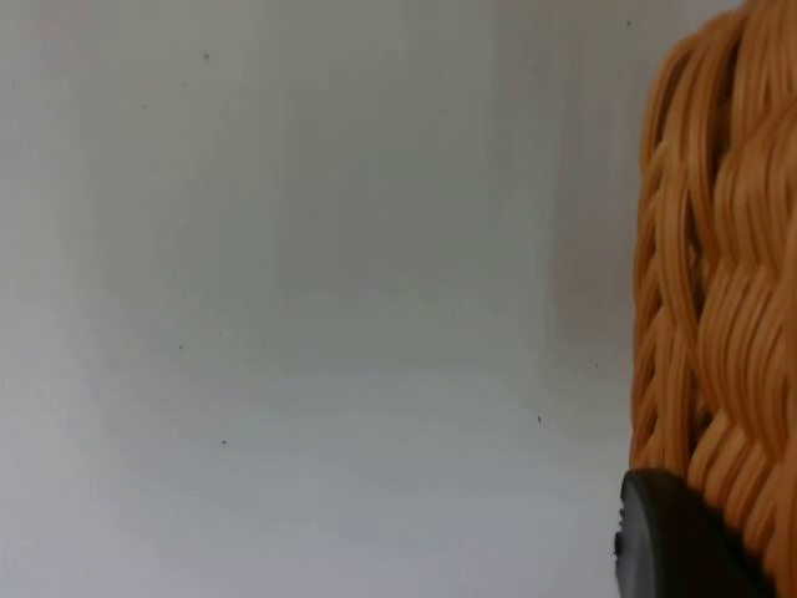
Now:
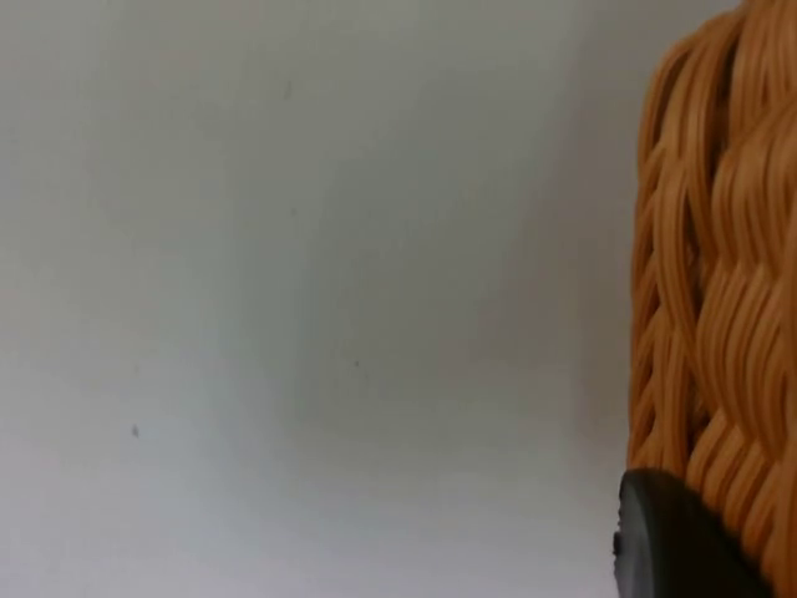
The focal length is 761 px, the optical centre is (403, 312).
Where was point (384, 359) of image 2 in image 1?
[240, 49]
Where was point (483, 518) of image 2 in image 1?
[382, 207]
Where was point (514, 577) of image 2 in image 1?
[425, 261]
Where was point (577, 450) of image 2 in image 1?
[469, 127]
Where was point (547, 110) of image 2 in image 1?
out of view
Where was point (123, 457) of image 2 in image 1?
out of view
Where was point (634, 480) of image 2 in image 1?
on the gripper
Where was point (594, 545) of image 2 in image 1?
[502, 222]
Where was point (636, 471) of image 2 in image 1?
on the gripper
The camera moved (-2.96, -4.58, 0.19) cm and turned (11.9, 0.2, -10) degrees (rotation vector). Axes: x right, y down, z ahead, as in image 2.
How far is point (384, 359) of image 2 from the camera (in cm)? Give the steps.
In image 1: (240, 49)
Lens distortion: small
With the camera's turn undone = (240, 49) rotated by (-11.9, -0.2, 10) degrees = (278, 193)
Disparity in y = 193 - 359 = -166 px
Pixels from centre = 193 - 312 = -119 px
Depth = (focal length · move down - pixels from centre · move ahead) / disparity = (761 · (-4.58) - (-119) · 0.19) / (-166) = (-3485.38 - (-22.61)) / (-166) = -3462.77 / (-166) = 20.9 cm
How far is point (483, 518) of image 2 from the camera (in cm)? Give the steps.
In image 1: (382, 207)
Lens distortion: small
With the camera's turn undone = (382, 207) rotated by (-11.9, -0.2, 10) degrees = (384, 363)
Disparity in y = 363 - 518 = -155 px
Pixels from centre = 363 - 312 = 51 px
Depth = (focal length · move down - pixels from centre · move ahead) / disparity = (761 · (-4.58) - 51 · 0.19) / (-155) = (-3485.38 - 9.69) / (-155) = -3495.07 / (-155) = 22.5 cm
